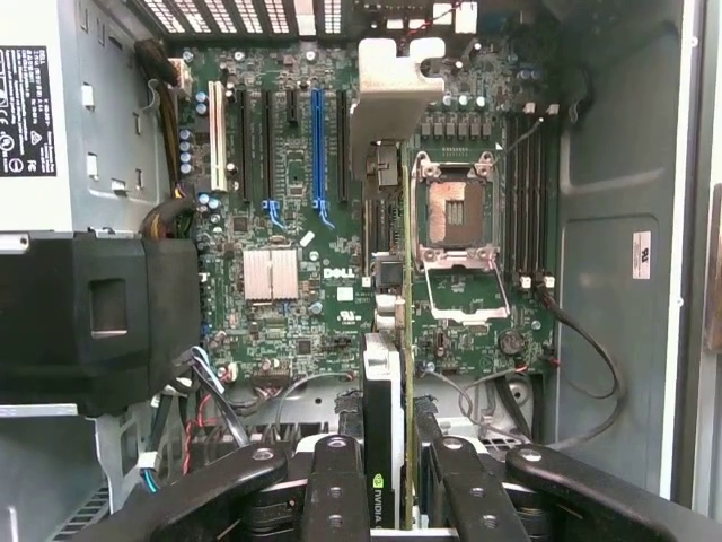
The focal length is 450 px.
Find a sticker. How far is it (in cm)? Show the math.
Position in the image: (21, 113)
Edge pixels: (28, 46), (28, 176)
Apparent span = 176 - 46 = 130 px
Real span ≈ 6.4 cm
Distance from the camera = focal length · real span / apparent span = 450 · 6.4 / 130 = 22.2 cm
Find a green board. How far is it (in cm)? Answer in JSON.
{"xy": [282, 326], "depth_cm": 38.2}
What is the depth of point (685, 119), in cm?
23.5
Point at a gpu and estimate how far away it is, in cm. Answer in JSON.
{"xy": [380, 407], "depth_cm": 12.7}
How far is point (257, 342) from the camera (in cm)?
38.3
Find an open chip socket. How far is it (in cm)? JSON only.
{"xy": [458, 215], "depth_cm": 38.1}
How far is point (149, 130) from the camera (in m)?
0.328
